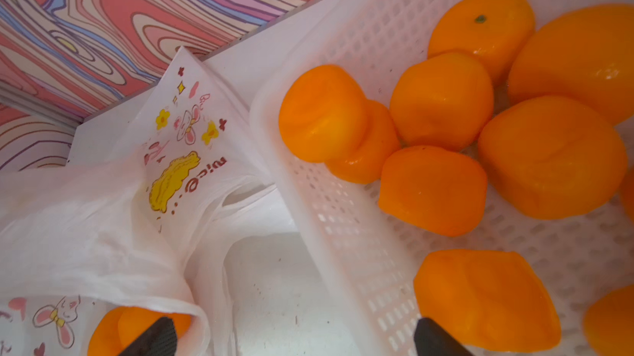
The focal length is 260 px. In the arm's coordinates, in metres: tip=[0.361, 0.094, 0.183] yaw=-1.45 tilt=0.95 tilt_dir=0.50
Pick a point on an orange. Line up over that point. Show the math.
Orange: pixel (552, 150)
Spot straight below the gripper: (347, 320)
Offset right in the picture ≈ 0.123 m
Offset up in the picture ≈ 0.087 m
Picture right, in the arm's axes = (cos(yaw), sin(yaw)) = (cos(-1.45), sin(-1.45)) = (0.121, -0.993)
Picture up, in the arm's axes = (-sin(yaw), cos(yaw)) = (0.993, 0.121)
Move = offset right * picture right + offset up * picture up = 0.123 * (0.121, -0.993) + 0.087 * (0.993, 0.121) = (0.101, -0.112) m
Goal = tip + move = (0.361, 0.094) + (0.101, -0.112) = (0.462, -0.018) m
Distance to move = sqrt(0.101^2 + (-0.112)^2) = 0.151 m
Lined up before the move (within 0.02 m)? 0.151 >= 0.02, so no
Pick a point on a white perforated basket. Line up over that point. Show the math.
White perforated basket: pixel (587, 255)
Spot straight below the gripper: (347, 320)
Offset right in the picture ≈ 0.148 m
Offset up in the picture ≈ 0.038 m
Picture right, in the arm's axes = (cos(yaw), sin(yaw)) = (cos(-1.45), sin(-1.45)) = (0.121, -0.993)
Picture up, in the arm's axes = (-sin(yaw), cos(yaw)) = (0.993, 0.121)
Move = offset right * picture right + offset up * picture up = 0.148 * (0.121, -0.993) + 0.038 * (0.993, 0.121) = (0.056, -0.142) m
Goal = tip + move = (0.361, 0.094) + (0.056, -0.142) = (0.417, -0.048) m
Distance to move = sqrt(0.056^2 + (-0.142)^2) = 0.153 m
Lined up before the move (within 0.02 m)? 0.153 >= 0.02, so no
